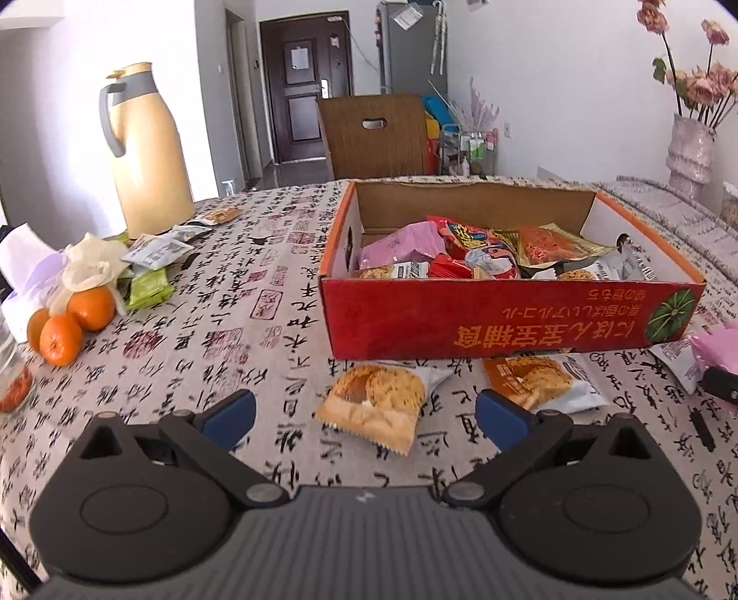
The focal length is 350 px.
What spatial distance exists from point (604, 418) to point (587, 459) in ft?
0.55

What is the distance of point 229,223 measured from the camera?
1.671ft

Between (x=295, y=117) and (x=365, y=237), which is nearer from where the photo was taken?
(x=365, y=237)

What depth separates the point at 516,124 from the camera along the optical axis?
5.102ft

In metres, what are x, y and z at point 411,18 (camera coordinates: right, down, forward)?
(0.380, -2.424, 2.124)

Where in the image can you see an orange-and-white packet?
(540, 381)

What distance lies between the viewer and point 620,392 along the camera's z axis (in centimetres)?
19.8

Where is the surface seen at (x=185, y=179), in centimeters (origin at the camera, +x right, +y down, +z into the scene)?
(-32.1, -22.7, 52.0)

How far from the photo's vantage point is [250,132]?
3369mm

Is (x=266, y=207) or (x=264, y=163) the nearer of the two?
(x=266, y=207)

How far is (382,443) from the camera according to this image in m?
0.17

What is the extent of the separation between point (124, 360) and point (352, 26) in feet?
15.73

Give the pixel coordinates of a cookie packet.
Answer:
(376, 402)

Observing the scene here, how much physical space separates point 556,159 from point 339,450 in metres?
1.58

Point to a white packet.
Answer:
(676, 360)

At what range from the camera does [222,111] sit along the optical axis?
98.48 inches

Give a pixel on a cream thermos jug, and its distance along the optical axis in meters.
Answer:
(146, 147), 0.429 meters

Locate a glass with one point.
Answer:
(11, 369)

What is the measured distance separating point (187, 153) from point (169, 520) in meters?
2.87

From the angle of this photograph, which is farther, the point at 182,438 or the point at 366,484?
the point at 366,484

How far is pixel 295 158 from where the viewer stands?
4332 millimetres

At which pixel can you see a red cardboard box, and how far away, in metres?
(507,318), 0.215 metres

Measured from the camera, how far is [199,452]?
70 mm
